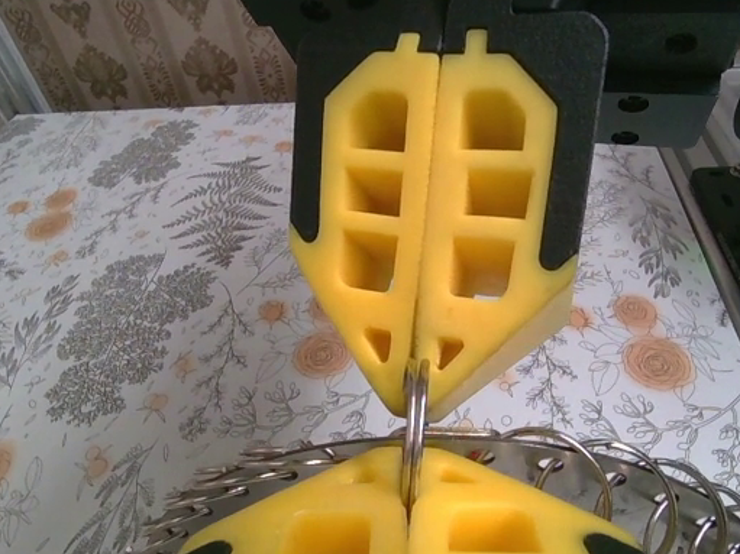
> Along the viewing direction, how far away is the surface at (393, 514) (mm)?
It's roughly 69 millimetres from the lens.
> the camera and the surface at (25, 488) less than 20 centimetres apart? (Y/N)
N
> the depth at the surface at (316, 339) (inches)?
I'd estimate 15 inches.
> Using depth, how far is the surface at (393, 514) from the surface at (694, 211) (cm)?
About 43 centimetres.
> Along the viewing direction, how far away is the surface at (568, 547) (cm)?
6 centimetres or so.
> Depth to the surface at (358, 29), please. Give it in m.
Depth: 0.10 metres.
